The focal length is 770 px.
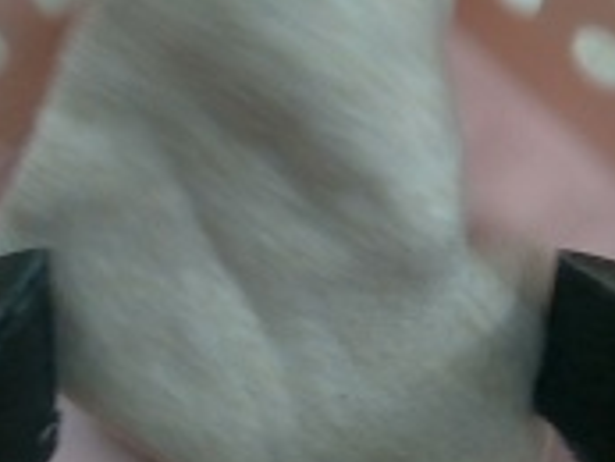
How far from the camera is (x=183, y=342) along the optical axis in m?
0.085

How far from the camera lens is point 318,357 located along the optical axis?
0.085m

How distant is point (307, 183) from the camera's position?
81 millimetres

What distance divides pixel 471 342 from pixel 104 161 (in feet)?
0.148

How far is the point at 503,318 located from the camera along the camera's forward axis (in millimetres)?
89

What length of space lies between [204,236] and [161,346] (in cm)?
1.3

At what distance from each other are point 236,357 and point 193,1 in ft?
0.124

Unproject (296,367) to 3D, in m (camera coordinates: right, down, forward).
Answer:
(-0.001, 0.015, 0.085)

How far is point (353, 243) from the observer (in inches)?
3.24

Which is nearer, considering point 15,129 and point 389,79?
point 389,79

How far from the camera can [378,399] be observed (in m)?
0.086

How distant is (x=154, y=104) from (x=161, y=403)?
3.4 centimetres

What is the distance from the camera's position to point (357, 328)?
0.085 m

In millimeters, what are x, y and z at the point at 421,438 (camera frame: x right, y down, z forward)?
(13, 23, 88)

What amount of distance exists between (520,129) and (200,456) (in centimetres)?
6.8

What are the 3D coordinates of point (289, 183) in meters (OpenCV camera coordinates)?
(-0.002, -0.005, 0.082)

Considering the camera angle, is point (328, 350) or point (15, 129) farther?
point (15, 129)

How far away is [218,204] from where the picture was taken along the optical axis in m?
0.084

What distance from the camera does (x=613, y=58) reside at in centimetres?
10.0

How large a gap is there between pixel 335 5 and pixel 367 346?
3.6cm
